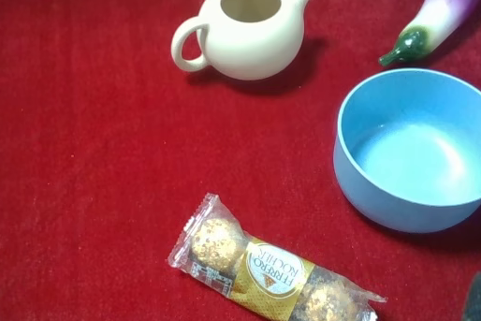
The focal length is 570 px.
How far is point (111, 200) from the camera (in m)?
0.423
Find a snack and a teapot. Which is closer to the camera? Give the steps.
Snack: pixel (310, 299), depth ≈ 34.1 cm
Teapot: pixel (247, 24), depth ≈ 43.7 cm
Depths: 34.1 < 43.7
Closer to the camera: snack
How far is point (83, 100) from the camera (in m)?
0.478
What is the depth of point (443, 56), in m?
0.490
